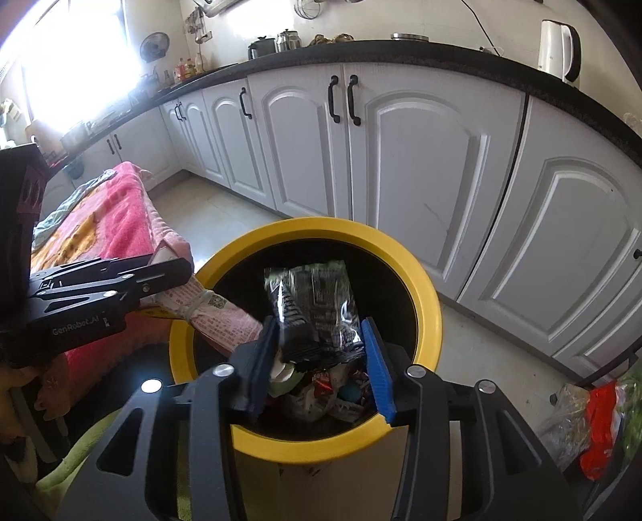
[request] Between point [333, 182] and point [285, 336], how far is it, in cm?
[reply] 65.5cm
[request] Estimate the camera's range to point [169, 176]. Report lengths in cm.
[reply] 159.8cm
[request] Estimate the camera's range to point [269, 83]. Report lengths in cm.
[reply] 58.6cm
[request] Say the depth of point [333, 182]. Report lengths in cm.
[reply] 71.0cm
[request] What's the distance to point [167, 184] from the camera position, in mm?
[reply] 1615mm
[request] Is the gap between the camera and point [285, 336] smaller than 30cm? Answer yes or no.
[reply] yes
